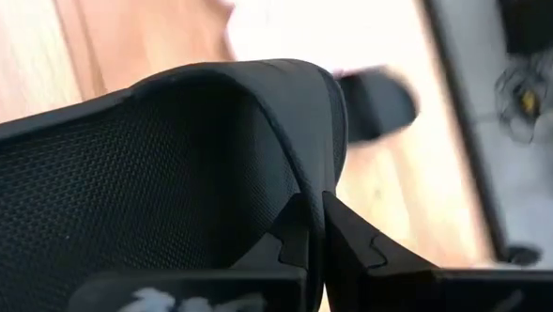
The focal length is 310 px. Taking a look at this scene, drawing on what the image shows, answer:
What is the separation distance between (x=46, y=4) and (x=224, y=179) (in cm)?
30.3

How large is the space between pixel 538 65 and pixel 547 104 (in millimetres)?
295

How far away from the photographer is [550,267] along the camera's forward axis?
2.04 m

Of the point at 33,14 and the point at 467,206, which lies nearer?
the point at 33,14

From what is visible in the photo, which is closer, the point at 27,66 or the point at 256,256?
the point at 256,256

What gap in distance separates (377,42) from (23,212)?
49.5 centimetres

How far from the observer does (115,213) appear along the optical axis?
11.1cm

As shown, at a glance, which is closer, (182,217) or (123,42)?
(182,217)

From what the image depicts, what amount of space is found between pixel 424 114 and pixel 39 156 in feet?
1.75

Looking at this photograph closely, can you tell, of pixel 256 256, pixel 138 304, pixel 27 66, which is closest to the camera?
pixel 138 304

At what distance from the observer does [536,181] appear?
2081 mm

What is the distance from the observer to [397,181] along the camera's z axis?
0.47 metres

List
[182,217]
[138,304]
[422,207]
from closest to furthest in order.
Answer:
[138,304] → [182,217] → [422,207]

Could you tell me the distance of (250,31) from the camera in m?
0.34

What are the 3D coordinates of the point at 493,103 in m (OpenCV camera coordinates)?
(1.463, -0.351, 1.984)

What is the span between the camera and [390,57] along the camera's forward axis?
488mm

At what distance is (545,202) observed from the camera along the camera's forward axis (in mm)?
2099

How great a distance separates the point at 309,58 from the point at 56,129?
0.976 ft

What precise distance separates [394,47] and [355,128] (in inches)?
8.20

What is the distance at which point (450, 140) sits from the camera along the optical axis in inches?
20.82

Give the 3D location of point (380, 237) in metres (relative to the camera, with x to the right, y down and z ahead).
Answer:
(0.025, 0.019, 0.070)

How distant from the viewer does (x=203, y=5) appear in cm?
36.3

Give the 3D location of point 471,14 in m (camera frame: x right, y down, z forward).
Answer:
(1.339, -0.968, 2.016)
